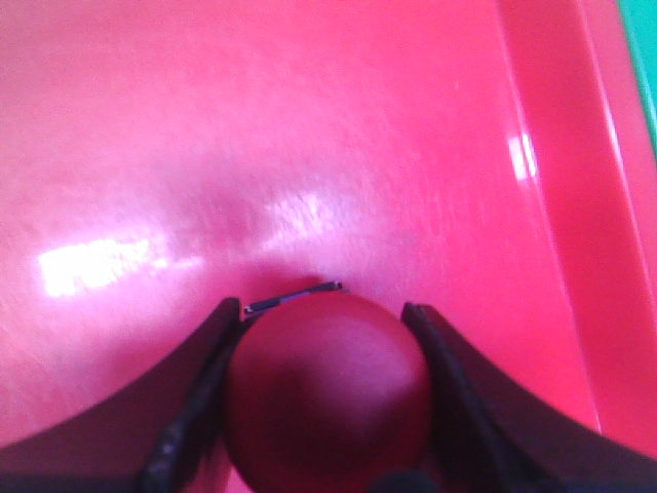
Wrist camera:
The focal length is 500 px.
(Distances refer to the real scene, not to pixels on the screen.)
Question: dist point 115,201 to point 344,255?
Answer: 3.0 inches

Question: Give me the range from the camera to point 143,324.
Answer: 6.3 inches

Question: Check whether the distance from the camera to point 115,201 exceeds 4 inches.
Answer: yep

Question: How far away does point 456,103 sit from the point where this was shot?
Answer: 7.2 inches

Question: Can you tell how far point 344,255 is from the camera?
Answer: 6.8 inches

